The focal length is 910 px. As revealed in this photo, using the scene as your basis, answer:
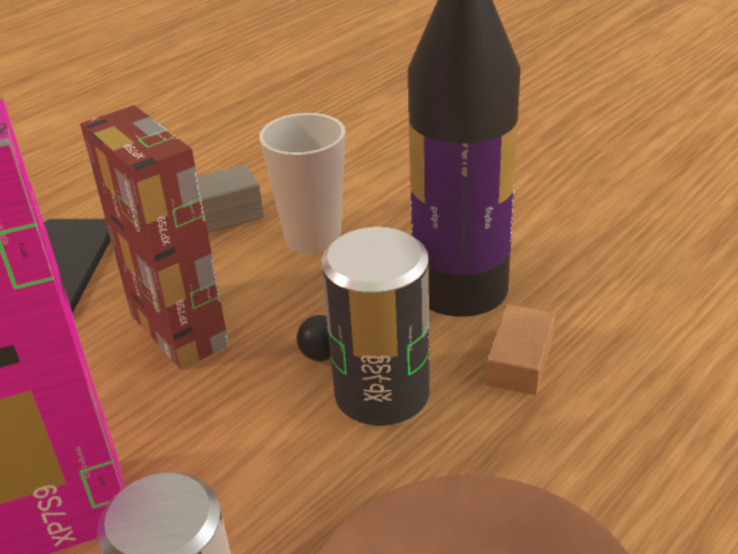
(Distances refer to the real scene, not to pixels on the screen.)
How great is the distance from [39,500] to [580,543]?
306 mm

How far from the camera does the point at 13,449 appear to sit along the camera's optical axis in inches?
19.25

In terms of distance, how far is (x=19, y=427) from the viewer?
18.98 inches

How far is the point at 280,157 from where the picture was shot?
2.330ft

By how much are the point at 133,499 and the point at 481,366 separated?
12.36 inches

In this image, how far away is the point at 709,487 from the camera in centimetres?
55.8

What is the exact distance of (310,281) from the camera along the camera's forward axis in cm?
74.4

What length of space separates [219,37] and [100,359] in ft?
1.987

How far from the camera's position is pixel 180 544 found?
0.381 meters

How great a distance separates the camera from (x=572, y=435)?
1.958 ft

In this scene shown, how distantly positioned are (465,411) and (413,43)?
0.625 meters

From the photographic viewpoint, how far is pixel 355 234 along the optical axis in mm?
578

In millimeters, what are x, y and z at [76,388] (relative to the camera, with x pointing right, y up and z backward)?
(-154, -59, -482)

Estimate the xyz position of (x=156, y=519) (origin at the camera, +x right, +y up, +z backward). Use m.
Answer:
(-0.091, -0.104, -0.392)
